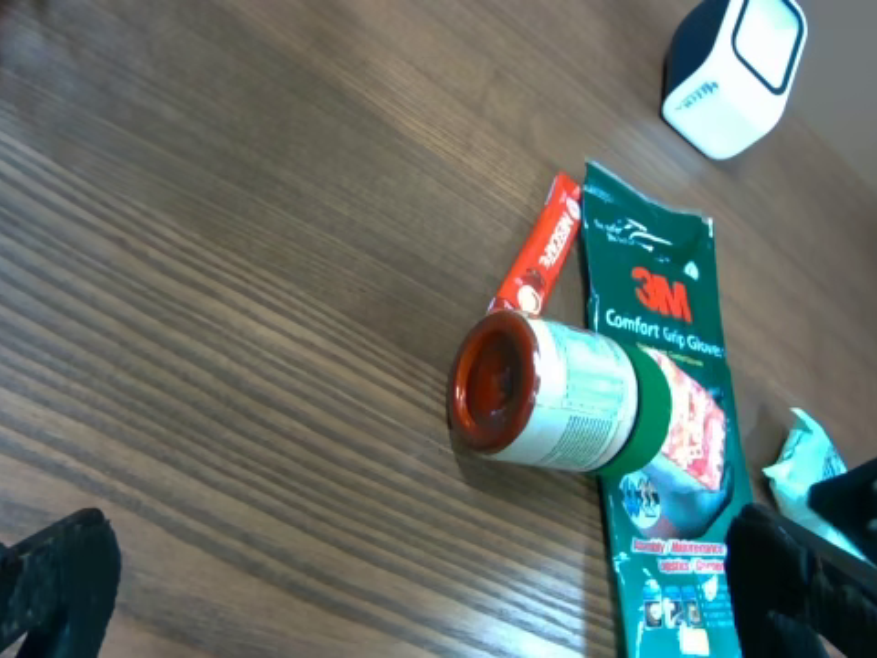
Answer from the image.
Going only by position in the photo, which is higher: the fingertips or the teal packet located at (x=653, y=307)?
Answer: the teal packet located at (x=653, y=307)
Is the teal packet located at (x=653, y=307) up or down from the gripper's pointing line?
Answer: down
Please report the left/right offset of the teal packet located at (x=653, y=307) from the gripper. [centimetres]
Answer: right 14.3
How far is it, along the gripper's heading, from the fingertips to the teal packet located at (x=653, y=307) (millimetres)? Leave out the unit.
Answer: 271
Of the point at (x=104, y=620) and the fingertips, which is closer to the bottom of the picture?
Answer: the point at (x=104, y=620)
